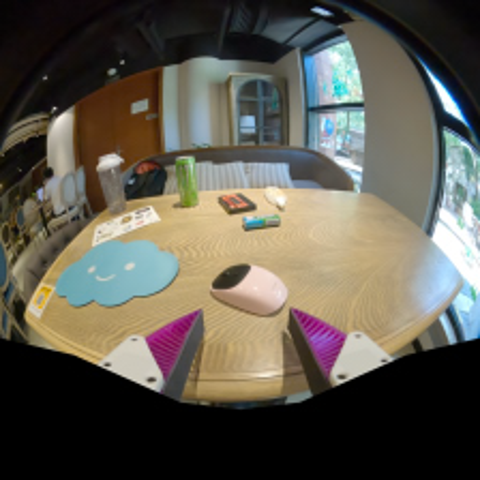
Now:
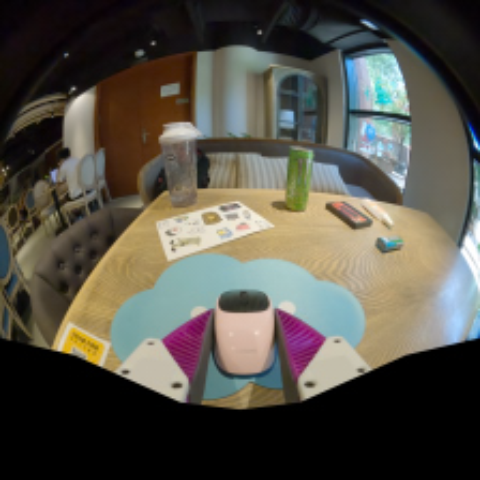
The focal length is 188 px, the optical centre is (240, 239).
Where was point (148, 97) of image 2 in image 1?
[121, 114]
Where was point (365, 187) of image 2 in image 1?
[316, 180]
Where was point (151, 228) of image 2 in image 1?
[92, 230]
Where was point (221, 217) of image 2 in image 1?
[132, 218]
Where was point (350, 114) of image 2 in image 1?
[309, 112]
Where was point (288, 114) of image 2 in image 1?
[248, 120]
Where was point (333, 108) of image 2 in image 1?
[293, 108]
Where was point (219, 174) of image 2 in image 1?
[173, 184]
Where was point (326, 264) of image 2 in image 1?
[176, 241]
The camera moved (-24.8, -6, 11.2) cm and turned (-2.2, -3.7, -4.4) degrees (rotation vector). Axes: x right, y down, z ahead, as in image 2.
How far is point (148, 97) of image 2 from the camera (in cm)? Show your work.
Same point in image 1: (121, 114)
Lens distortion: too large to triangulate
Depth ≈ 201.2 cm
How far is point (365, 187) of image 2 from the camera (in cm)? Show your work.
Same point in image 1: (316, 180)
Lens distortion: too large to triangulate
Depth ≈ 123.5 cm
